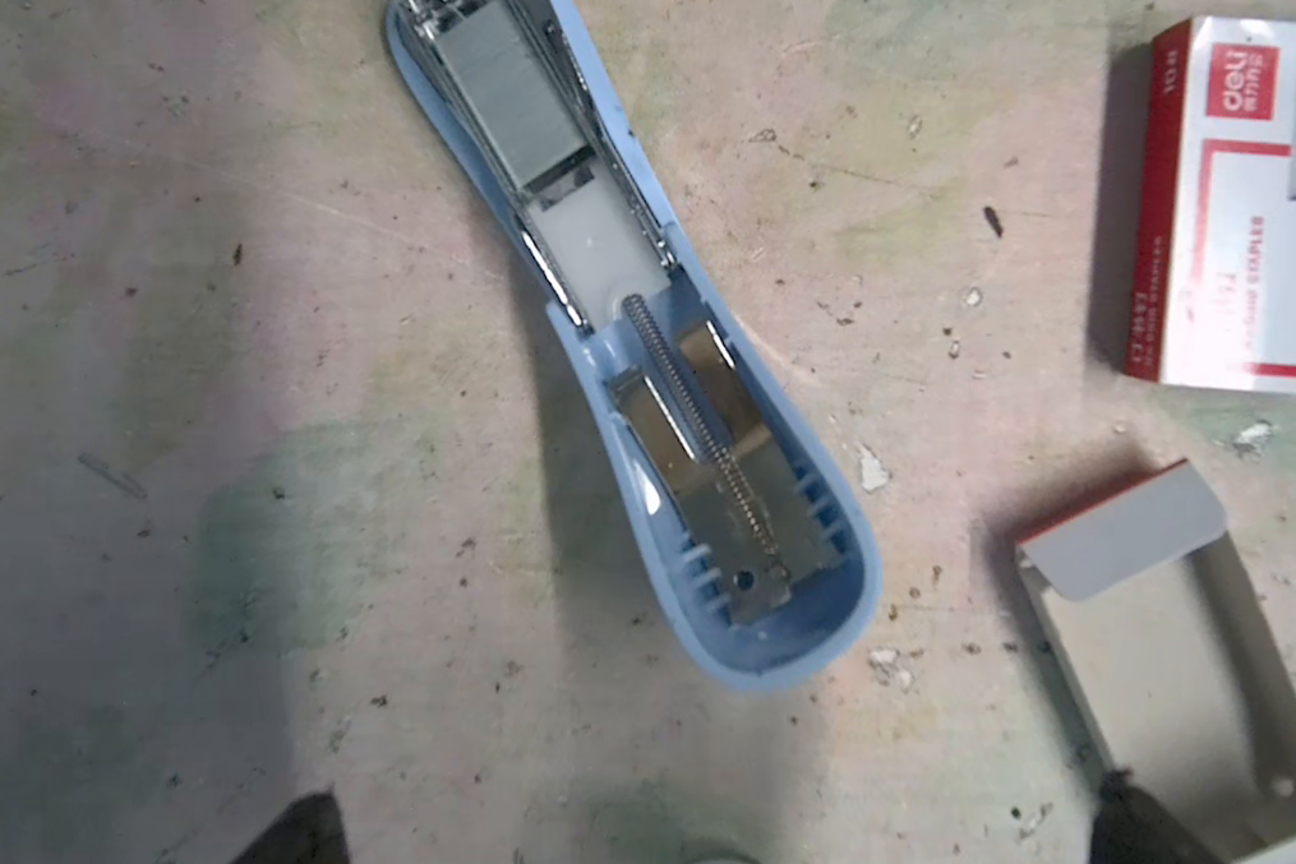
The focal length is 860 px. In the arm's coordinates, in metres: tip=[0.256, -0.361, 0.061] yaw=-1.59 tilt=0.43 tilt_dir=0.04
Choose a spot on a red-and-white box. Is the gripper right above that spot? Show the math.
Red-and-white box: at (1269, 93)
Spot straight below the gripper: (711, 680)
Gap right in the picture ≈ 0.083 m
Gap up in the picture ≈ 0.082 m
Picture right, in the arm's axes = (cos(yaw), sin(yaw)) = (cos(-1.59), sin(-1.59)) = (-0.019, -1.000)
Picture up, in the arm's axes = (-sin(yaw), cos(yaw)) = (1.000, -0.019)
Move = gap right × picture right + gap up × picture up = 0.083 × (-0.019, -1.000) + 0.082 × (1.000, -0.019) = (0.080, -0.085) m
New position = tip + move = (0.256, -0.361) + (0.080, -0.085) = (0.336, -0.446) m
Distance to move = √(0.080² + (-0.085)²) = 0.117 m
Lined up (within 0.02 m)? 0.117 ≥ 0.02, so no
